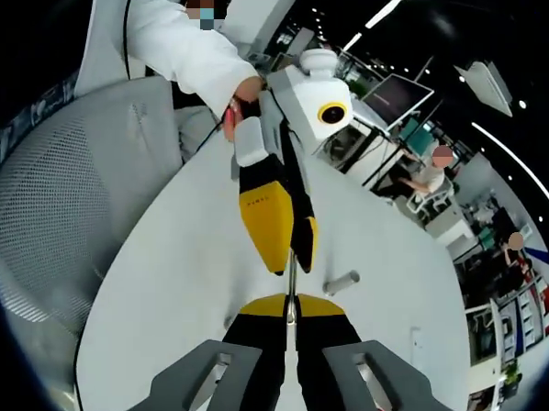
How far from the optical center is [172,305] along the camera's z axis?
0.182 meters

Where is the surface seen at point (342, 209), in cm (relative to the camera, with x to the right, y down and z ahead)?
(16.4, 1.0, 45.0)

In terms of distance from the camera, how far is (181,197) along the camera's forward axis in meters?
0.281

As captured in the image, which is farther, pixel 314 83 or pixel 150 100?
pixel 150 100

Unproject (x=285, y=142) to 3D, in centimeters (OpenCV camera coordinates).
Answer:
(1.1, -6.0, 17.8)

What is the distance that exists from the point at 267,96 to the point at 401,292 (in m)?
0.480

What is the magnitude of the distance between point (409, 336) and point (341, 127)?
452mm

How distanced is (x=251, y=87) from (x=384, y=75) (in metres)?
5.137

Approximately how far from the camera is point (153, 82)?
0.198 meters

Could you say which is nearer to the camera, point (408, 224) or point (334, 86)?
point (334, 86)

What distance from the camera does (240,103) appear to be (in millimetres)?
169

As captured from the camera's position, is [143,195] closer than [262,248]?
No

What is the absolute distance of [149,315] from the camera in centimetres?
16.1

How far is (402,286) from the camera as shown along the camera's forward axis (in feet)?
1.222

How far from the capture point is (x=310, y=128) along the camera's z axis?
0.567 feet

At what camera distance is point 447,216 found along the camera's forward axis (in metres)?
2.231

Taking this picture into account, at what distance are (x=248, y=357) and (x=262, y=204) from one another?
0.260ft
